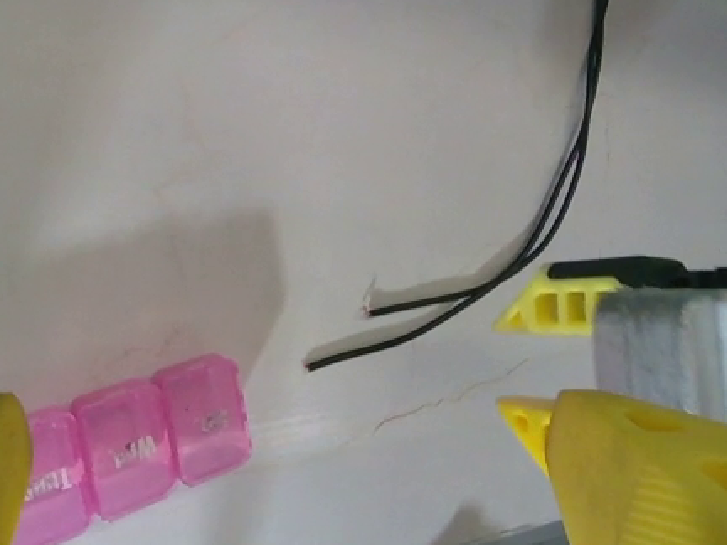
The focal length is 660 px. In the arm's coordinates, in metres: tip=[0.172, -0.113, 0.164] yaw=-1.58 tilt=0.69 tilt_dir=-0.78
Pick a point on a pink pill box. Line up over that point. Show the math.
Pink pill box: pixel (133, 451)
Going straight down, the gripper lands at: (65, 295)
Error right in the image: about 0.017 m
Error up in the image: about -0.050 m
Image right, in the arm's axes = (cos(yaw), sin(yaw)) = (cos(-1.58), sin(-1.58)) = (-0.009, -1.000)
Image up, in the arm's axes = (-sin(yaw), cos(yaw)) = (1.000, -0.009)
Move = error right * image right + error up * image up = 0.017 * (-0.009, -1.000) + (-0.050) * (1.000, -0.009) = (-0.050, -0.017) m
Target = tip + move = (0.172, -0.113) + (-0.050, -0.017) = (0.122, -0.130) m
Length of the move = sqrt((-0.050)^2 + (-0.017)^2) = 0.053 m
Lined up to begin with (within 0.02 m)? 0.053 >= 0.02, so no
